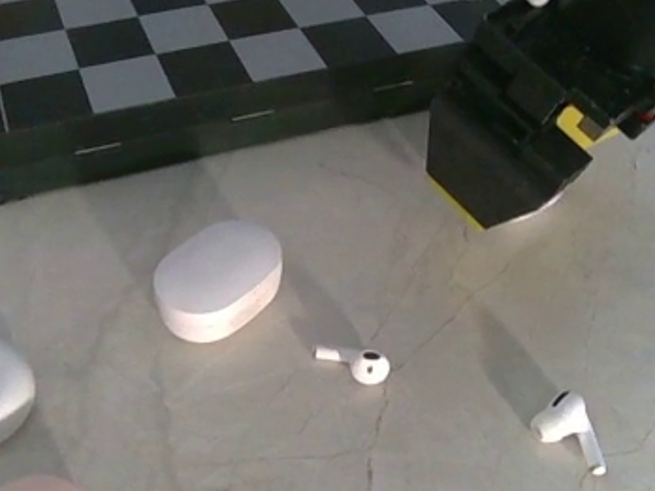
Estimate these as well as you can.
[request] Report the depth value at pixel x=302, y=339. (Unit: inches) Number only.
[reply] 12.3
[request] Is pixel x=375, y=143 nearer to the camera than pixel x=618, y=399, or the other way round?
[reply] pixel x=618, y=399
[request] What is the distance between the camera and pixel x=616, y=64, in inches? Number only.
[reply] 10.8
